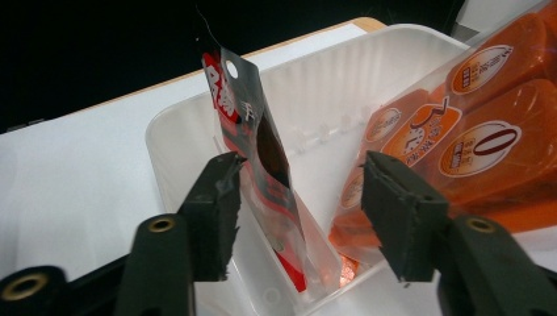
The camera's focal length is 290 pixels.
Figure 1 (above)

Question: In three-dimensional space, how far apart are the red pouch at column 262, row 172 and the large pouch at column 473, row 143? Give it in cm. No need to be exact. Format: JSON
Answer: {"estimate_cm": 10}

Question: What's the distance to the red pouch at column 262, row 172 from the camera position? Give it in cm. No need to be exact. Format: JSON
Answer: {"estimate_cm": 13}

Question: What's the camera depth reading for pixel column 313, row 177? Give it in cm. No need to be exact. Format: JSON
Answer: {"estimate_cm": 26}

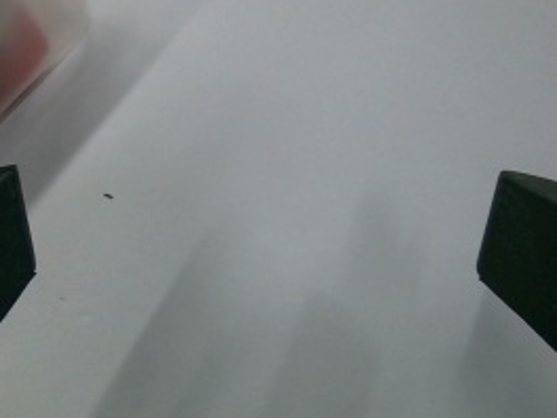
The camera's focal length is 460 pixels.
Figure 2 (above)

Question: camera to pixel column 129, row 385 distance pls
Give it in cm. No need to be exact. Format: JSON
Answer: {"estimate_cm": 12}

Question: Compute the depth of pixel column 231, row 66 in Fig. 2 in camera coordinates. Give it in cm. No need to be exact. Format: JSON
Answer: {"estimate_cm": 18}

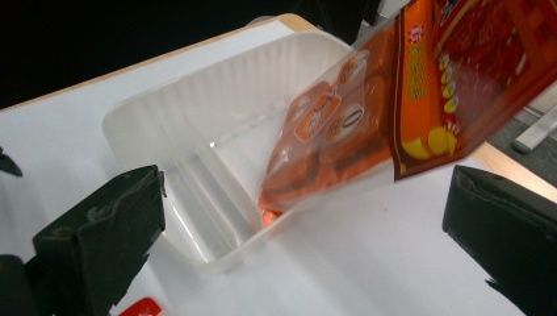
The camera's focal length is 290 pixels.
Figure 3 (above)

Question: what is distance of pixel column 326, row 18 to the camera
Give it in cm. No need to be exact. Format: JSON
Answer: {"estimate_cm": 133}

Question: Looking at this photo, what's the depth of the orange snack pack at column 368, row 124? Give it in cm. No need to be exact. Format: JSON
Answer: {"estimate_cm": 18}

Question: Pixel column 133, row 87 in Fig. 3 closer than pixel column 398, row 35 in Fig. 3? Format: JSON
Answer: {"estimate": false}

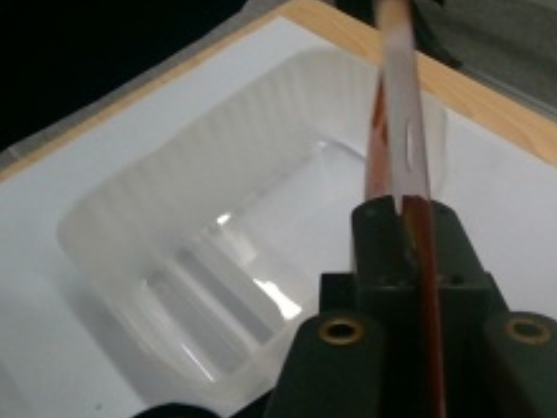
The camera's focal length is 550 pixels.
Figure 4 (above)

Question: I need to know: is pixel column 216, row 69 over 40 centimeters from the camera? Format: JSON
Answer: {"estimate": true}

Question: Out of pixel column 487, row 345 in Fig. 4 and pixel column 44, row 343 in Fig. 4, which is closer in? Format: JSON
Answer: {"estimate": "pixel column 487, row 345 in Fig. 4"}

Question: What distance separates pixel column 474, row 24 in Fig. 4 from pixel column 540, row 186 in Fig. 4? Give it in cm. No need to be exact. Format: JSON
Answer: {"estimate_cm": 134}

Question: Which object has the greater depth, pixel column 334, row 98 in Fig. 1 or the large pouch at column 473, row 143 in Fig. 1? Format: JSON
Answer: {"estimate": "pixel column 334, row 98 in Fig. 1"}

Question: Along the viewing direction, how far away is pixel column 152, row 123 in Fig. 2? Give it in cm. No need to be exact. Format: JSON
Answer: {"estimate_cm": 17}

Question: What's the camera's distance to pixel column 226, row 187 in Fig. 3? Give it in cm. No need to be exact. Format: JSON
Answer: {"estimate_cm": 29}

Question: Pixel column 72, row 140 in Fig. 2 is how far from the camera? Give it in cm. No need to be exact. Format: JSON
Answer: {"estimate_cm": 16}

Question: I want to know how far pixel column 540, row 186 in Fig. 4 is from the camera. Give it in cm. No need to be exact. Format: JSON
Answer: {"estimate_cm": 40}

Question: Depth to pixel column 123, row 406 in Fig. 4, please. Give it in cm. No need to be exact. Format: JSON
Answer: {"estimate_cm": 37}

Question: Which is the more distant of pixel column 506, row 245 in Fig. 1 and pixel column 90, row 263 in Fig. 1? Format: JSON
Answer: {"estimate": "pixel column 90, row 263 in Fig. 1"}

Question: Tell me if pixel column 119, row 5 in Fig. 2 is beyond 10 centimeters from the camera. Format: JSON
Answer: {"estimate": true}

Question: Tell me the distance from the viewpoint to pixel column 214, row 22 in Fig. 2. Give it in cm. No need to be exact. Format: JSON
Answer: {"estimate_cm": 19}

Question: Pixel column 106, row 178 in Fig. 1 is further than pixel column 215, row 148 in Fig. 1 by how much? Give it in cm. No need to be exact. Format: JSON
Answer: {"estimate_cm": 5}

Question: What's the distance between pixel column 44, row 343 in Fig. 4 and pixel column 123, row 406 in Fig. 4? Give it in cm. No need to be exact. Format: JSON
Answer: {"estimate_cm": 8}

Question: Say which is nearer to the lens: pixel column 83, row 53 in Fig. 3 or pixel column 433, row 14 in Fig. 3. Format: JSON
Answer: {"estimate": "pixel column 433, row 14 in Fig. 3"}

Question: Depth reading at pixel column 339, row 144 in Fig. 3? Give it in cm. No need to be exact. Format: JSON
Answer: {"estimate_cm": 20}

